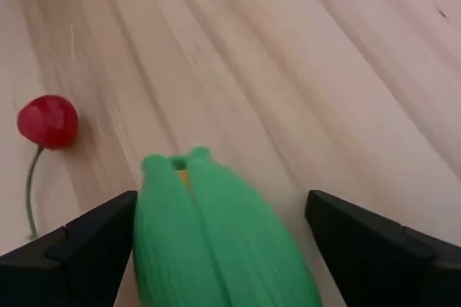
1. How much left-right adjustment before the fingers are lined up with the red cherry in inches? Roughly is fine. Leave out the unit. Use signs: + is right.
-3
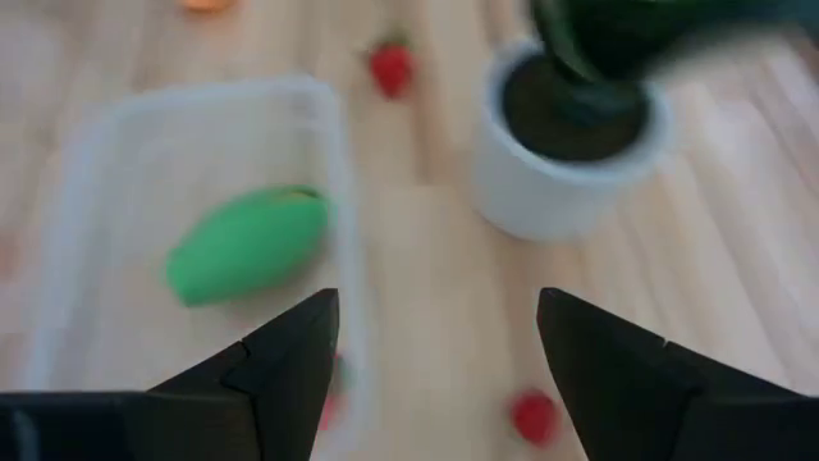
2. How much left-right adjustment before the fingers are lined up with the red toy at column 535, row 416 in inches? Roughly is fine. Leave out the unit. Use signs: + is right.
+2
